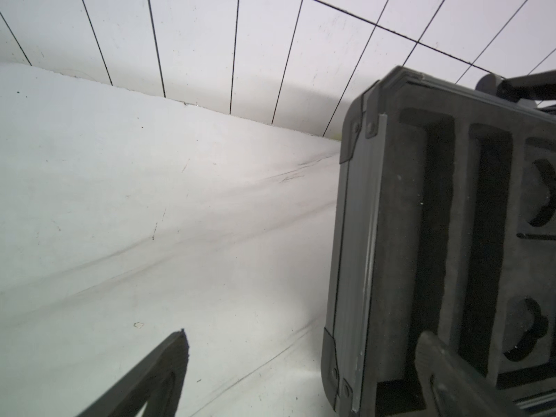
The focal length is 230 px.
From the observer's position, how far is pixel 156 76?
0.277 m

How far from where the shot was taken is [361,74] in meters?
0.272

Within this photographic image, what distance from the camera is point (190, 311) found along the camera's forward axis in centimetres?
19.0

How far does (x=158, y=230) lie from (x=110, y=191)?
0.180 ft

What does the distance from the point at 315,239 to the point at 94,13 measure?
0.301 meters

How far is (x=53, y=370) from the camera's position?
0.156 m

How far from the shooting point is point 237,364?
7.14 inches

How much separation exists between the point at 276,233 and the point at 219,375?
0.396ft

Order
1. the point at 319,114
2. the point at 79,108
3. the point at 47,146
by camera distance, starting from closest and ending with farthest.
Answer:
the point at 47,146, the point at 79,108, the point at 319,114

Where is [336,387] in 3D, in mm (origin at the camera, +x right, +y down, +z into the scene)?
(38, 108, 148)

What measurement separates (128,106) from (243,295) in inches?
9.09

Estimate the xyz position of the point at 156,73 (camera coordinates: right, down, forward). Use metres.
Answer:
(-0.138, -0.145, 0.274)

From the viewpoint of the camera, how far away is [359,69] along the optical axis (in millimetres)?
267

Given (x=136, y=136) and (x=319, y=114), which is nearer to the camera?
(x=136, y=136)

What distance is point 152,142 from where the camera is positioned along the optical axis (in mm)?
254

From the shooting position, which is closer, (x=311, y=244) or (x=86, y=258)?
(x=86, y=258)

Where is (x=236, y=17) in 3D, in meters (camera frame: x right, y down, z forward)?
(-0.041, -0.177, 0.233)

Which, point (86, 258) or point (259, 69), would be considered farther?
point (259, 69)

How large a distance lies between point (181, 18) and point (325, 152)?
8.27 inches

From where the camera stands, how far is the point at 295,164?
0.971 ft

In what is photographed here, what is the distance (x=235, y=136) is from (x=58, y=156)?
0.543ft

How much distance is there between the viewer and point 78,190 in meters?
0.211

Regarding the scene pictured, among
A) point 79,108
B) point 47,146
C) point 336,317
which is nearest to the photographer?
point 336,317
